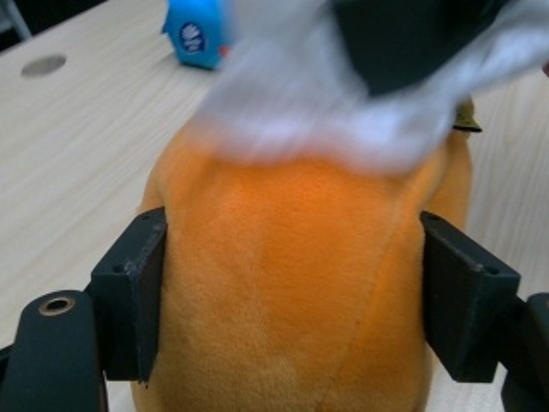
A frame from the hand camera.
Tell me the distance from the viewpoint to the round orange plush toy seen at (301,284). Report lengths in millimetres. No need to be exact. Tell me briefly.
Close to 73mm.

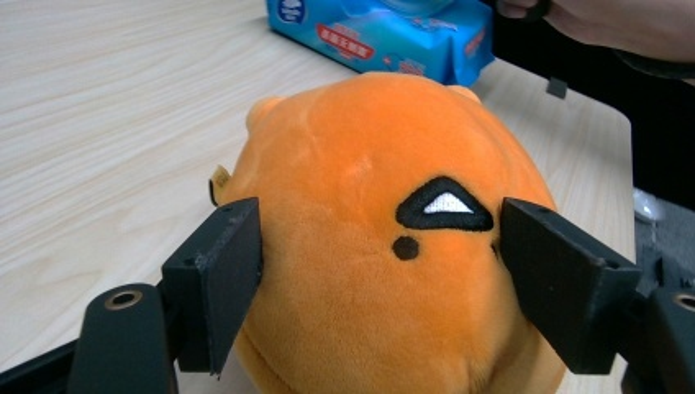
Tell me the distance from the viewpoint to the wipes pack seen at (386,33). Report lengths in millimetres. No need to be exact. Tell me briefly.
Close to 296mm.

